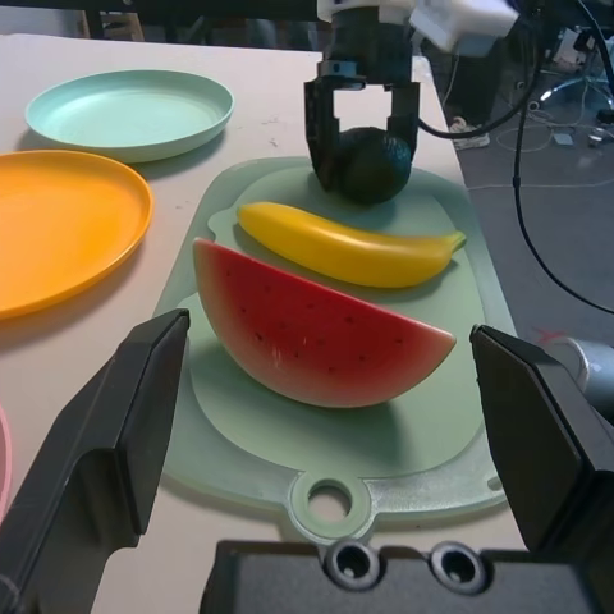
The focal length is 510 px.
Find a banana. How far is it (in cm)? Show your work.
Pixel: (357, 256)
Opposite edges: (249, 233), (447, 264)
Apparent size = √((447 - 249)² + (264 - 233)²) = 200 px
Physical size ≈ 13.8 cm
Distance from the camera = focal length · physical size / apparent size = 510 · 13.8 / 200 = 35.2 cm
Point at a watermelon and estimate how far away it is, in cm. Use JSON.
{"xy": [326, 348], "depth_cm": 23.3}
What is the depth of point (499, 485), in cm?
22.8
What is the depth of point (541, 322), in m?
1.468
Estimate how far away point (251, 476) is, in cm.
22.9
